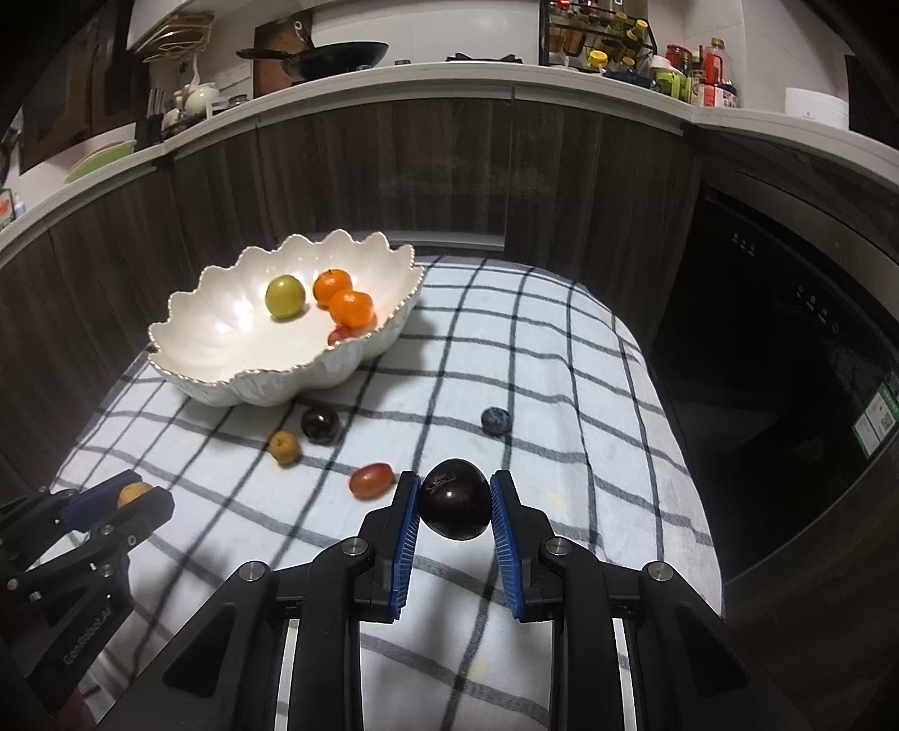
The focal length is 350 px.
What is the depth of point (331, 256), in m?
0.399
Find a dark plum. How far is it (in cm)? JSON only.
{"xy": [453, 497], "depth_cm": 10.5}
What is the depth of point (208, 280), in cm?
32.6
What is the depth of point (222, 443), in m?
0.235
